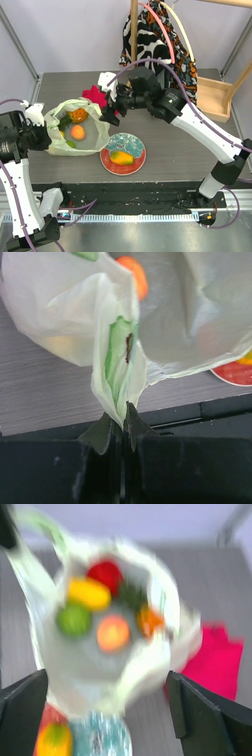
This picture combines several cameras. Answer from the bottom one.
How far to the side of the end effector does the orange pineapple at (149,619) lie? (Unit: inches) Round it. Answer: 3 inches right.
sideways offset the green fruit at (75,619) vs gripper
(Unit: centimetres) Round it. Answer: 8 centimetres left.
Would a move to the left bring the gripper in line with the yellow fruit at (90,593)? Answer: Yes.
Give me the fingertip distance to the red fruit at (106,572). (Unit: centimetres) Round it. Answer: 43 centimetres.
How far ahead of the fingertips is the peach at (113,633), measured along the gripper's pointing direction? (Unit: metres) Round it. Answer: 0.26 metres.
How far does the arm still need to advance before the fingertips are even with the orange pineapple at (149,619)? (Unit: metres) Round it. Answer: 0.28 metres.
